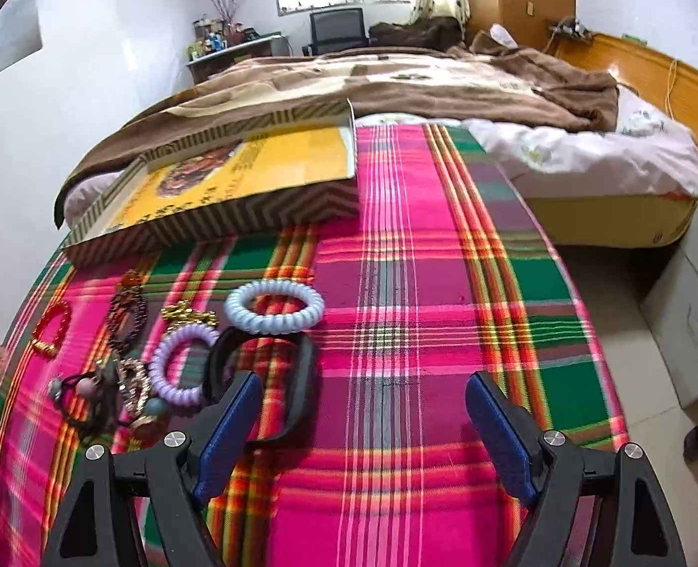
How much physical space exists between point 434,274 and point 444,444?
0.101 meters

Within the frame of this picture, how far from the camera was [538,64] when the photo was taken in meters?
0.934

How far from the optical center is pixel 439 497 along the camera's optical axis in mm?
100

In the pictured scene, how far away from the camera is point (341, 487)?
10.8 centimetres

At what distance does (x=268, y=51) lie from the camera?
1.836m

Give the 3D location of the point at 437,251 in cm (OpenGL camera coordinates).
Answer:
(5.7, 2.1, -19.6)

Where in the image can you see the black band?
(289,385)

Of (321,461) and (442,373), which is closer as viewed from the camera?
(321,461)

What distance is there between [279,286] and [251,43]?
8.241 ft

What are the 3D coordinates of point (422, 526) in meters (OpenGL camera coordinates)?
(0.028, -0.097, -0.092)

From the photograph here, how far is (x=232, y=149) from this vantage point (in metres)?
0.366

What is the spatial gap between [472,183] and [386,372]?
0.193 m

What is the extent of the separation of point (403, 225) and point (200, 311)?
0.152 metres

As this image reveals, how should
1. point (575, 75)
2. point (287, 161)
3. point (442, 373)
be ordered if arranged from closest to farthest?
point (442, 373)
point (287, 161)
point (575, 75)

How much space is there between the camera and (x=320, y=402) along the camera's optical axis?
13.7 centimetres

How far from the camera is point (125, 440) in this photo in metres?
0.125

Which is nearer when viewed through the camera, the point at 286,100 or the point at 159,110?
the point at 286,100

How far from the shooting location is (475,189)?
24.4 centimetres
